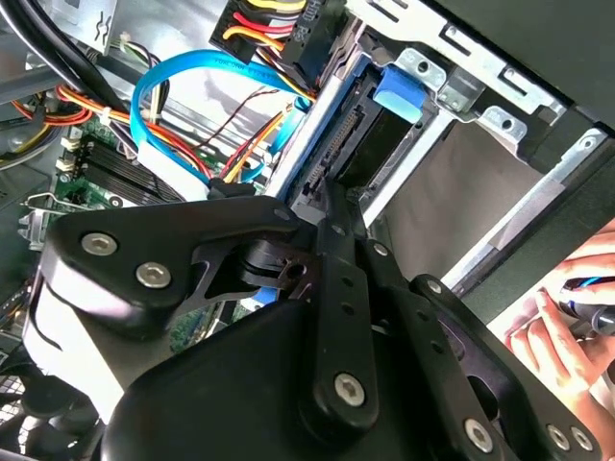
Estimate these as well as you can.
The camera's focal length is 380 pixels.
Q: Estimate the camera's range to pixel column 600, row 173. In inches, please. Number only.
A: 4.8
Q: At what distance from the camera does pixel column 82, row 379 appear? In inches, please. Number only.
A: 2.8
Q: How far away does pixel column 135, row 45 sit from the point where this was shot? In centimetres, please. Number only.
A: 23.4
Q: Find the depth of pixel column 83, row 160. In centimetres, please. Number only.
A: 29.5
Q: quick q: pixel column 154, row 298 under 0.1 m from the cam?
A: Yes.
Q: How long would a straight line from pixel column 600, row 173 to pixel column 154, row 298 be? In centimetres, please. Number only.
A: 13.6
